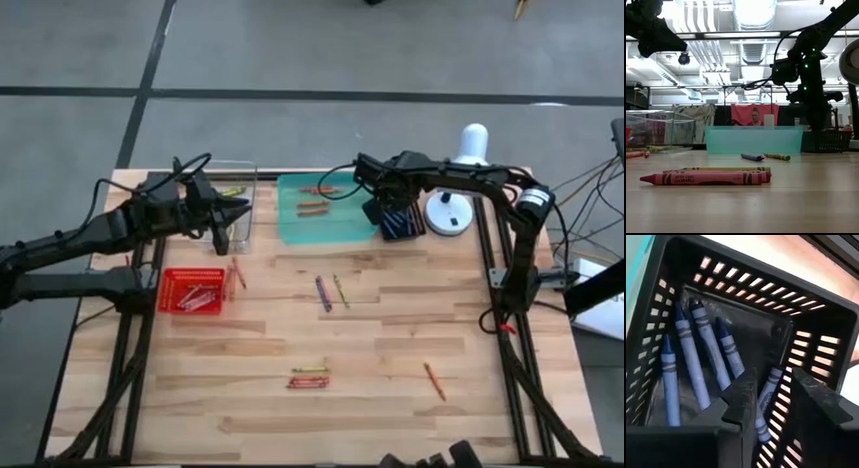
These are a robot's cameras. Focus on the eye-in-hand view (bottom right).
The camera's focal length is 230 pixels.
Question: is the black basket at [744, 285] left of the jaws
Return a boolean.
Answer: true

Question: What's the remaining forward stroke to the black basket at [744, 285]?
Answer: 3.5 centimetres

